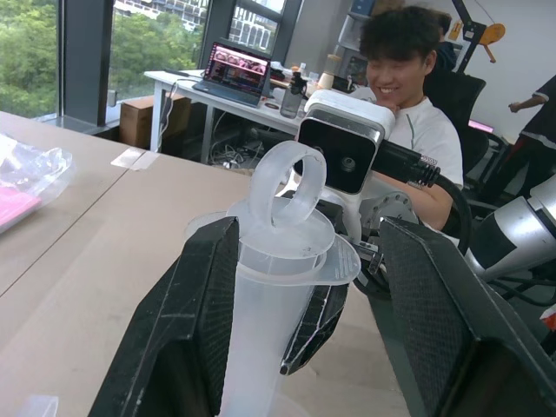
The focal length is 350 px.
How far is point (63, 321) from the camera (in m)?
0.288
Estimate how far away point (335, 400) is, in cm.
28.8
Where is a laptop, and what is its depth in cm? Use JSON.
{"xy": [236, 73], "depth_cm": 154.0}
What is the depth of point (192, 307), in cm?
6.1
